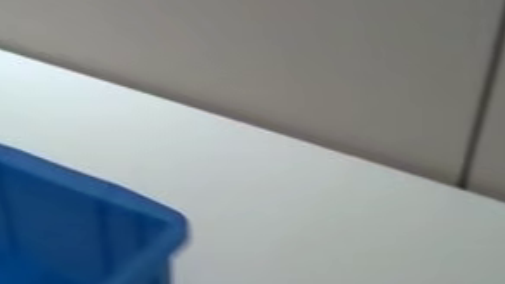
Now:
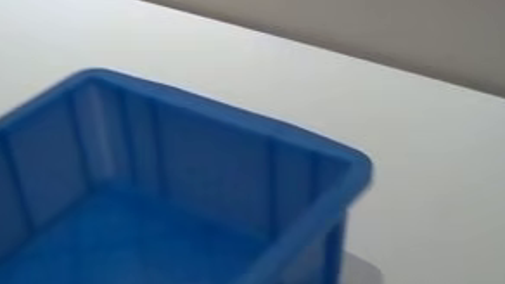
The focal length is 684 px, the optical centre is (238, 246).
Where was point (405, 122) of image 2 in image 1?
[253, 177]
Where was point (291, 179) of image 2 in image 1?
[121, 236]
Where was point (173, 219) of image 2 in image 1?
[20, 272]
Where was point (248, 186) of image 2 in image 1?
[84, 242]
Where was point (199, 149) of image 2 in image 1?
[39, 208]
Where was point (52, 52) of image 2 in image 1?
out of view
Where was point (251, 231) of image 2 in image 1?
out of view
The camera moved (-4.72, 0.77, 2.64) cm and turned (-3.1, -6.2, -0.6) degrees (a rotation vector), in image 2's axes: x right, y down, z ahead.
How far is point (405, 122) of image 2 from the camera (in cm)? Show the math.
Match in image 1: (253, 177)
Lens distortion: small
Without the rotation = (253, 177) rotated by (3.1, 6.2, 0.6) degrees = (329, 139)
Shift in x = 329 - 405 = -76 px
Pixels from centre = 329 - 238 = 91 px
Depth = (focal length · move right - pixels from centre · move ahead) / shift = (684 · (-4.72) - 91 · 2.64) / (-76) = (-3228.48 - 240.24) / (-76) = -3468.72 / (-76) = 45.6 cm
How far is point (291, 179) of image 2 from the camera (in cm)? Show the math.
Match in image 1: (121, 236)
Lens distortion: small
Without the rotation = (121, 236) rotated by (3.1, 6.2, 0.6) degrees = (196, 198)
Shift in x = 196 - 291 = -95 px
Pixels from centre = 196 - 238 = -42 px
Depth = (focal length · move right - pixels from centre · move ahead) / shift = (684 · (-4.72) - (-42) · 2.64) / (-95) = (-3228.48 - (-110.88)) / (-95) = -3117.6 / (-95) = 32.8 cm
